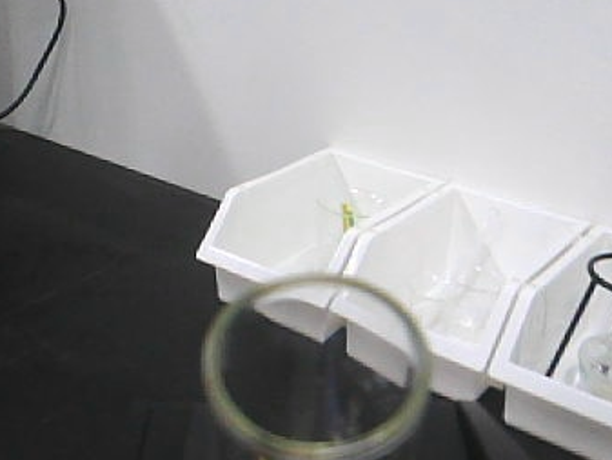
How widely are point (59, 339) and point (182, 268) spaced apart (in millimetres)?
185

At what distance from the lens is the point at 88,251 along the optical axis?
100.8 cm

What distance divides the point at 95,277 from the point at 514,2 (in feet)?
1.68

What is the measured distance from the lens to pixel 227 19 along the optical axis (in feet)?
3.53

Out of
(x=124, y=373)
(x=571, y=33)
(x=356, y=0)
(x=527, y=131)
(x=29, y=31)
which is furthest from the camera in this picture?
(x=29, y=31)

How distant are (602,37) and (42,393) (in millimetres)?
592

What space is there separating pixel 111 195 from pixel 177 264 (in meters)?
0.22

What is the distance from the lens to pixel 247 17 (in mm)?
1056

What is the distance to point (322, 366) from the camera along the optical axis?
9.9 centimetres

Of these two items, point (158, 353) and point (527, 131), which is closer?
point (158, 353)

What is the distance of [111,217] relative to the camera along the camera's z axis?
109.8 centimetres

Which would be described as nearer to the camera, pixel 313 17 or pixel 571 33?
pixel 571 33

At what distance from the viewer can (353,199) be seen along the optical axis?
1032mm

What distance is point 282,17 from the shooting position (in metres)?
1.03

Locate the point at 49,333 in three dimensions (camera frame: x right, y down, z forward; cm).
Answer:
(-24.2, 9.8, 84.8)

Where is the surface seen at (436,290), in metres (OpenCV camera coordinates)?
(0.136, 0.063, 0.936)

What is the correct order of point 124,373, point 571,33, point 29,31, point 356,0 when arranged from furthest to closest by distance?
1. point 29,31
2. point 356,0
3. point 571,33
4. point 124,373

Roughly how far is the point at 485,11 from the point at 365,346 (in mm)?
844

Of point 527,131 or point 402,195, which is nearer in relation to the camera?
point 527,131

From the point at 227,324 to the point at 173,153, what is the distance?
1.12 meters

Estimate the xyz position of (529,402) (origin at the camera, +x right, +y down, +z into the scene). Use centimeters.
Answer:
(18.3, 14.2, 74.0)

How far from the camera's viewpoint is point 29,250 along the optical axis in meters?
1.00

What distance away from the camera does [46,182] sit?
1187mm
